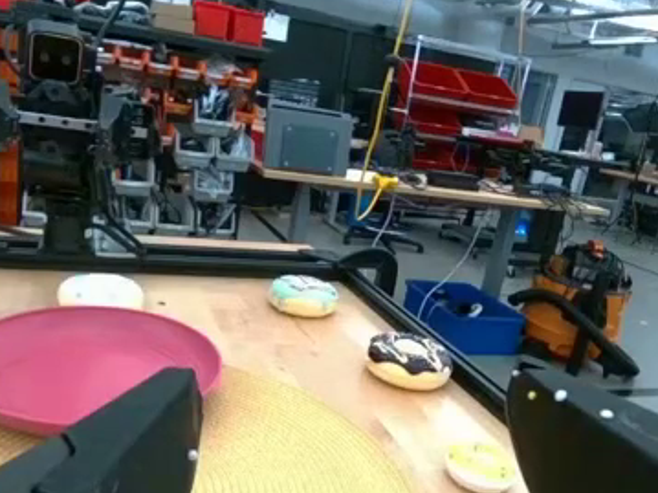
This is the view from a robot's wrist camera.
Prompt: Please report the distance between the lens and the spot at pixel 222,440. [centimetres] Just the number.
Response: 40.4

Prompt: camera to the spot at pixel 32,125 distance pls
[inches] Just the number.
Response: 20.9

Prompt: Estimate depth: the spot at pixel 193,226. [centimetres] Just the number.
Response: 216.7

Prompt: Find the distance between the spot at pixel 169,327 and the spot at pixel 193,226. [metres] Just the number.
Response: 1.705

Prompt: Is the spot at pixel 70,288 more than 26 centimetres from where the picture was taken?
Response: Yes.

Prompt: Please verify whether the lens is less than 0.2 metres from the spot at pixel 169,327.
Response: No.

